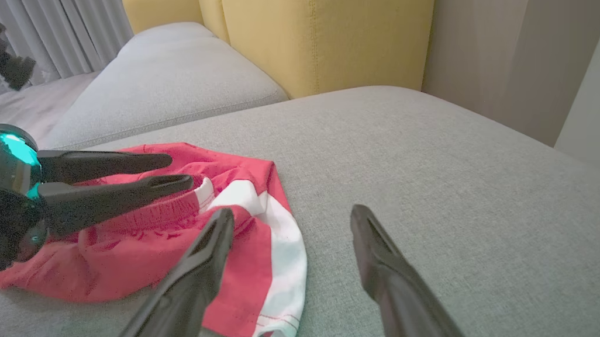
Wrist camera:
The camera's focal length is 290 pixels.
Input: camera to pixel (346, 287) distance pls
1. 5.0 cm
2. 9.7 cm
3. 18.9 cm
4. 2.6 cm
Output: 3
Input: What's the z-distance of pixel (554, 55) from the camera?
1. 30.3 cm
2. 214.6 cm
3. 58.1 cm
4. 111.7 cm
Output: 3
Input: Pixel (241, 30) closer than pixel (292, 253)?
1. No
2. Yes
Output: 1
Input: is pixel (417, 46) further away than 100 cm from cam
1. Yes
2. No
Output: 2
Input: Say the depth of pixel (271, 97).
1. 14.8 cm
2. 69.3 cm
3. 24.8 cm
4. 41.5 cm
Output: 2
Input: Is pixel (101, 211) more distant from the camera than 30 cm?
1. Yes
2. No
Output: 2
